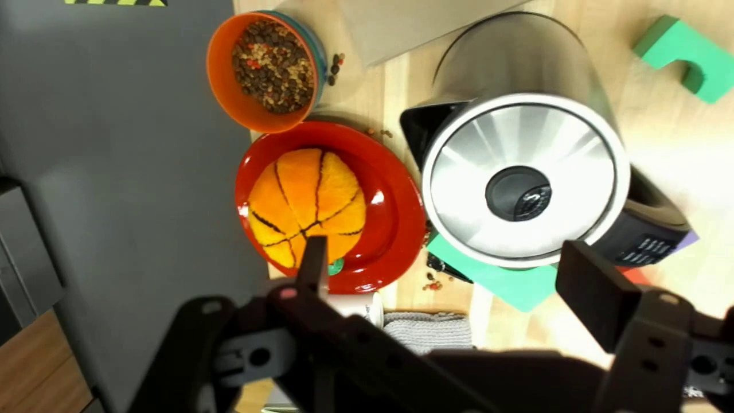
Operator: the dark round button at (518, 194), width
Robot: My estimate is 3.7 centimeters.
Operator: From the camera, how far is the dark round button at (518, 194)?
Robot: Around 25.3 centimeters.
